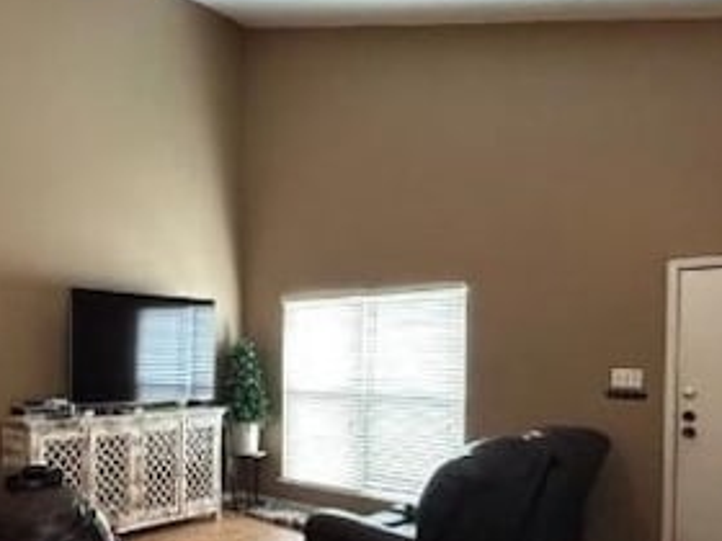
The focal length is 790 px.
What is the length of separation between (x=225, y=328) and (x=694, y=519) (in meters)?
3.50

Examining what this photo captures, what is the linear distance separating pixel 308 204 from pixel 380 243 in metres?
0.75

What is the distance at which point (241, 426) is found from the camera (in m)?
6.09

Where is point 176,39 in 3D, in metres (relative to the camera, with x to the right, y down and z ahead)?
(-1.44, -1.76, 6.16)

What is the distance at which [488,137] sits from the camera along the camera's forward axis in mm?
5590

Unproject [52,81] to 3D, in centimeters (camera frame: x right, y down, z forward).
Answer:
(-205, -127, 513)

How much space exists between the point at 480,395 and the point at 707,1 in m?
2.47

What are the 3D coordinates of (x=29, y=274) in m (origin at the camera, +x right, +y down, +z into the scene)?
(-2.15, 0.01, 4.85)

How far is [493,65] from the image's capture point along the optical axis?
561 cm

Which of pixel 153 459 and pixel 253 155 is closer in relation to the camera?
pixel 153 459

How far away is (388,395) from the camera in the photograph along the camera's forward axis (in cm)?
593

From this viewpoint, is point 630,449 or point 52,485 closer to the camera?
point 52,485

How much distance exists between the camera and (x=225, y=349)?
6429 mm

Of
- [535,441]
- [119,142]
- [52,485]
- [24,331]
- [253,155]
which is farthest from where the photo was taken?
[253,155]

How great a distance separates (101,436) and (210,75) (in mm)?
3131

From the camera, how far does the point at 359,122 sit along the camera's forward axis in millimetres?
6091

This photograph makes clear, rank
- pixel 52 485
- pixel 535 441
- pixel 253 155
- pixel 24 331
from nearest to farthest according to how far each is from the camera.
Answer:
pixel 52 485 < pixel 535 441 < pixel 24 331 < pixel 253 155

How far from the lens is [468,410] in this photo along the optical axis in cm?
551

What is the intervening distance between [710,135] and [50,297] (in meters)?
3.97

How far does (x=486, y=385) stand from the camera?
5462 millimetres

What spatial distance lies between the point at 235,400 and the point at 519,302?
2194 mm

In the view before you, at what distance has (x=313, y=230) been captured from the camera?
629 centimetres
